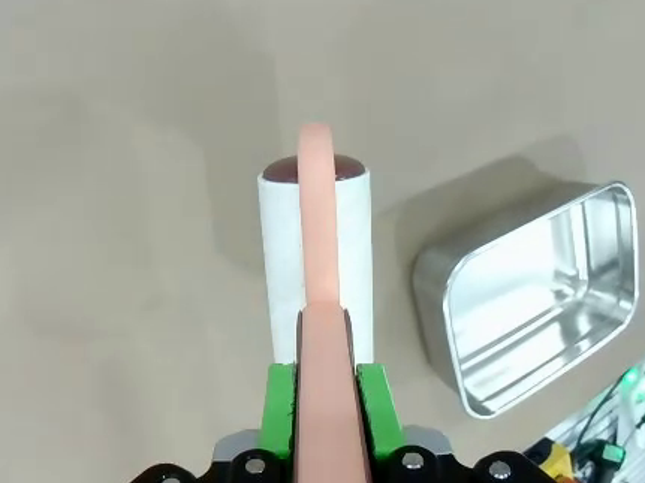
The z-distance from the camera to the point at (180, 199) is 29.8 centimetres.
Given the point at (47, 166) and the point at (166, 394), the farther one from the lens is the point at (166, 394).
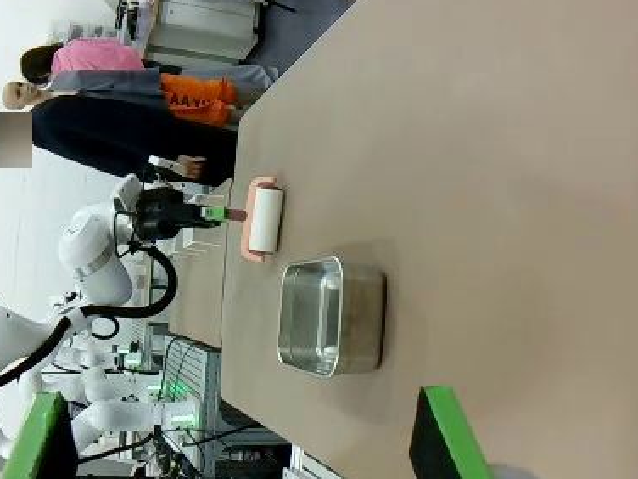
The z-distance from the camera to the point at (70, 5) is 496.4 centimetres.
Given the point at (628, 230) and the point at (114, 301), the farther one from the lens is the point at (114, 301).
